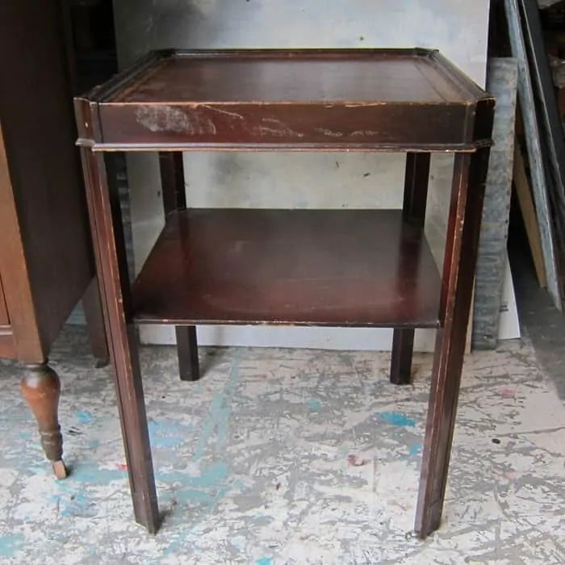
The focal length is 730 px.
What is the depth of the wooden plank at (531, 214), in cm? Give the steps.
Opposite edges: (515, 140), (545, 287)
True span ~ 36.9 cm
Span in the image = sqrt((545 - 515)**2 + (287 - 140)**2) = 150 px
Depth = focal length * true span / span in the image = 730 * 36.9 / 150 = 179.6 cm
